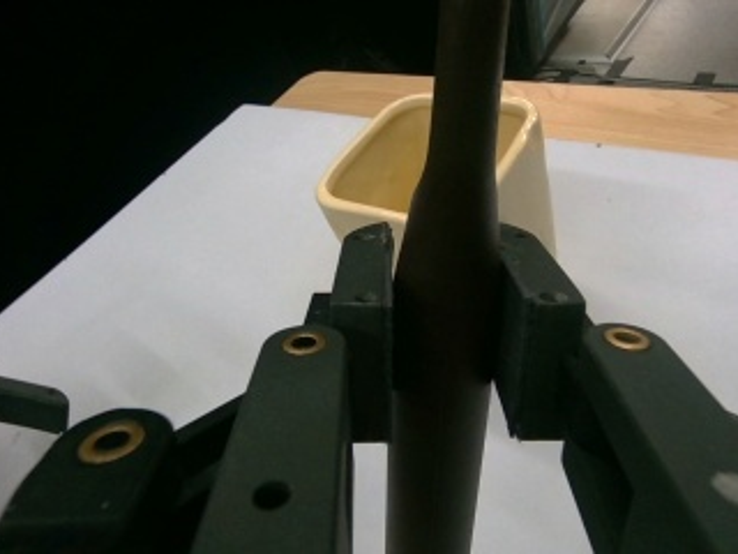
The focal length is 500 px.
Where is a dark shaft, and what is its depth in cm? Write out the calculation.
Position in the image: (446, 275)
Endpoints: (395, 275), (499, 278)
Span in pixels = sqrt((499 - 395)**2 + (278 - 275)**2) = 104 px
True span ~ 1.8 cm
Distance = focal length * true span / span in pixels = 500 * 1.8 / 104 = 8.7 cm
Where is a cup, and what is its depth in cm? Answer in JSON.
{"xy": [370, 183], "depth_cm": 24.7}
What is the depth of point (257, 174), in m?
0.46
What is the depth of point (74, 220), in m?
0.94
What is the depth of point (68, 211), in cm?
93.2
